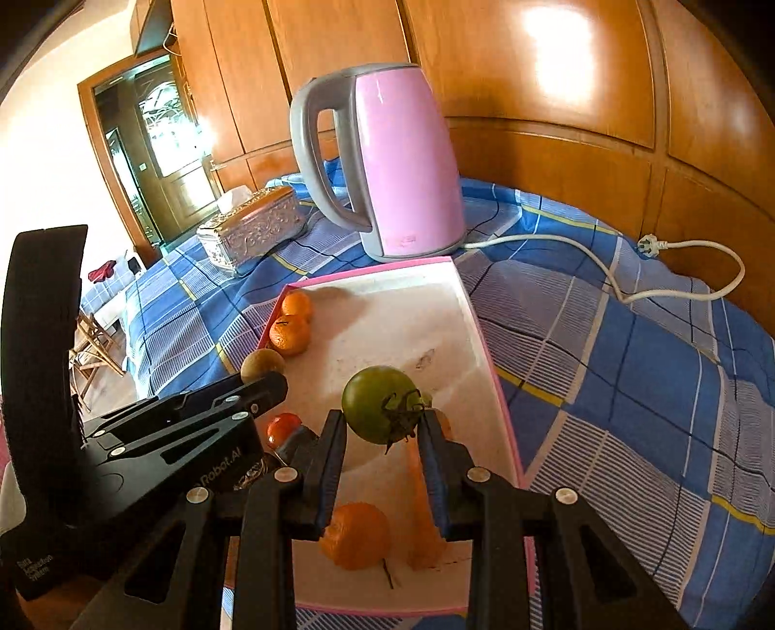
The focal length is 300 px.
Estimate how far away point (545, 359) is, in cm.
21.9
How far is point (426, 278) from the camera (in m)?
0.306
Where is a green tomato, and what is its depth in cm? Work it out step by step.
Pixel: (378, 384)
Opposite edges: (361, 371), (401, 438)
Size in the image = √((401 - 361)² + (438 - 371)²) = 78 px
Physical size ≈ 3.1 cm
Depth = focal length × physical size / size in the image = 300 × 3.1 / 78 = 11.9 cm
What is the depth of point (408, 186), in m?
0.287
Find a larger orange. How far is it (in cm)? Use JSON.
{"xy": [356, 537], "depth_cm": 12.7}
